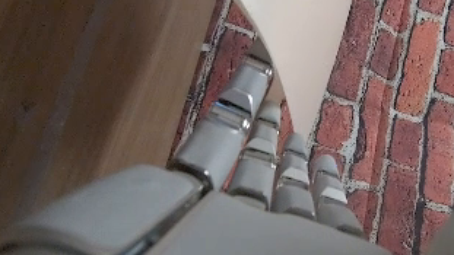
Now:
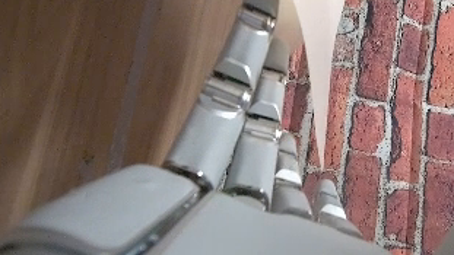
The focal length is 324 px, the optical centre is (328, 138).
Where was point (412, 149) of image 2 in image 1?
[376, 151]
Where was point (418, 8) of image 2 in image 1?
[394, 15]
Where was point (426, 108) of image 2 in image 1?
[393, 113]
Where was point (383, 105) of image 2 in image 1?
[352, 105]
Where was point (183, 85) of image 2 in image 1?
[146, 49]
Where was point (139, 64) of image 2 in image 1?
[100, 14]
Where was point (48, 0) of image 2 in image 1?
out of view
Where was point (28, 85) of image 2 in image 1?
out of view
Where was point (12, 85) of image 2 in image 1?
out of view
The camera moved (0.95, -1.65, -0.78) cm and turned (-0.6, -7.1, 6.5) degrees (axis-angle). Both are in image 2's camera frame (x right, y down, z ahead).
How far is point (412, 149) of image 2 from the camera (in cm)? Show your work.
Match in image 1: (376, 151)
Lens distortion: small
Corrected for the turn = (376, 151) rotated by (0.6, 7.1, -6.5) degrees = (419, 140)
Shift in y = 140 - 149 = -9 px, too small to triangulate
Depth ~ 57.0 cm
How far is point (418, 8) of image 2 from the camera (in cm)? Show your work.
Match in image 1: (394, 15)
Lens distortion: small, but non-square pixels can throw off triangulation
Depth ~ 61.4 cm
